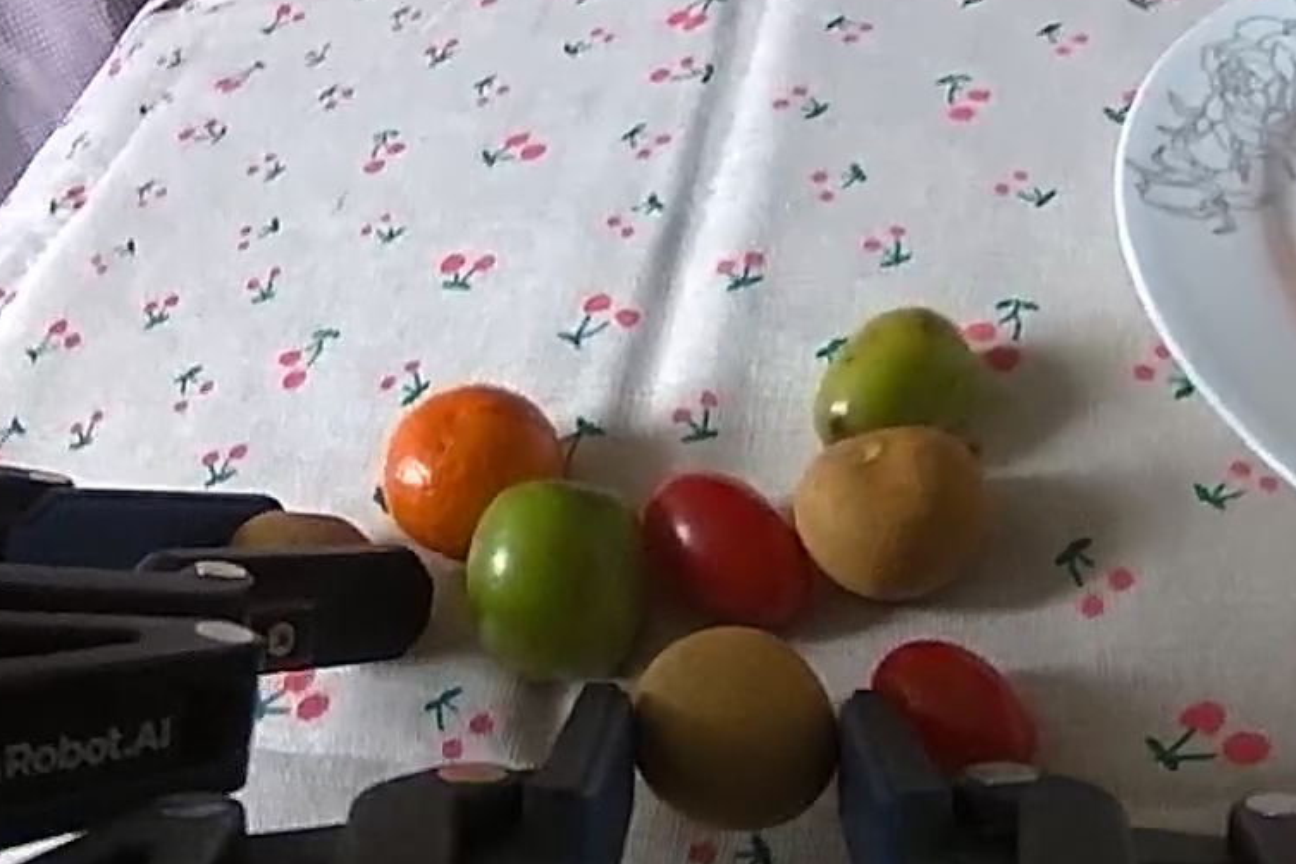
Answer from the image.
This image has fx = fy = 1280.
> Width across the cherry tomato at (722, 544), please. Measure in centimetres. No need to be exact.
2 centimetres
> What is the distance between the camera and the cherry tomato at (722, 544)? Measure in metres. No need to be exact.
0.20 metres
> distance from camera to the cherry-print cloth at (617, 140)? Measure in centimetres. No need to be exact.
31 centimetres
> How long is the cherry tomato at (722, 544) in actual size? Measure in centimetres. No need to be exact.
3 centimetres
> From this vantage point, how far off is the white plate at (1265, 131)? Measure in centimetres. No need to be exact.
24 centimetres
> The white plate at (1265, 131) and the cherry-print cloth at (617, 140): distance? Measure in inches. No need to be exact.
6 inches
